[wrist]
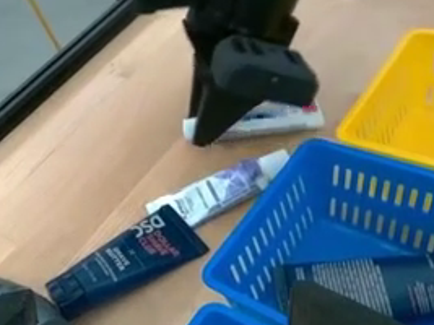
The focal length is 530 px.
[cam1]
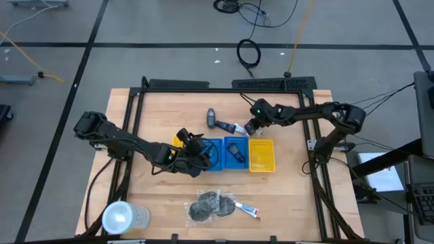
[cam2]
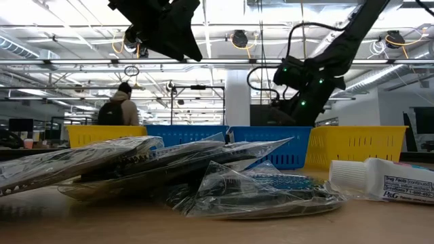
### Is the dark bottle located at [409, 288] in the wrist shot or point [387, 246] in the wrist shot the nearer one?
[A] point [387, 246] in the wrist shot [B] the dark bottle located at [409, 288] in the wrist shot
B

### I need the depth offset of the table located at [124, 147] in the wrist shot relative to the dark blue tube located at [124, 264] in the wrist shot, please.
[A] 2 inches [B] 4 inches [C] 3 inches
B

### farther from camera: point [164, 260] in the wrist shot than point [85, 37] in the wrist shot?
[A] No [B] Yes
A

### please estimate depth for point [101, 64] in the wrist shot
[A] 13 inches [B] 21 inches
B

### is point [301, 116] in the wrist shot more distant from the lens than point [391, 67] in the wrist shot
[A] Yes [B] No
A

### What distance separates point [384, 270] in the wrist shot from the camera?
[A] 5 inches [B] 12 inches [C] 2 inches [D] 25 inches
B

